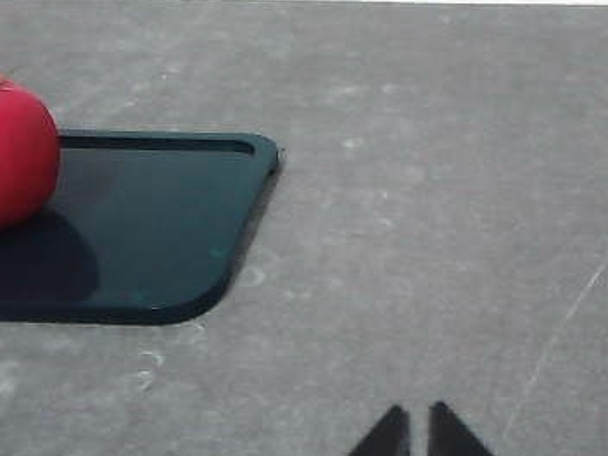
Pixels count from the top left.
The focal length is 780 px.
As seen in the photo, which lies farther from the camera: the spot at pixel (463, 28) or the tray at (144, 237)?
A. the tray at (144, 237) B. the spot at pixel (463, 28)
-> B. the spot at pixel (463, 28)
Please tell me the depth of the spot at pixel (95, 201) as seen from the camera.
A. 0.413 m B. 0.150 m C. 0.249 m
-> A. 0.413 m
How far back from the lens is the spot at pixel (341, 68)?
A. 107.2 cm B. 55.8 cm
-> B. 55.8 cm
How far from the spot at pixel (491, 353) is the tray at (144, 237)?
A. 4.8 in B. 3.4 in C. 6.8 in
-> C. 6.8 in
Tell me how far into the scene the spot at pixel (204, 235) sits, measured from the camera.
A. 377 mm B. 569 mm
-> A. 377 mm
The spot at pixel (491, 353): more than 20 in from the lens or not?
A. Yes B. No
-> B. No
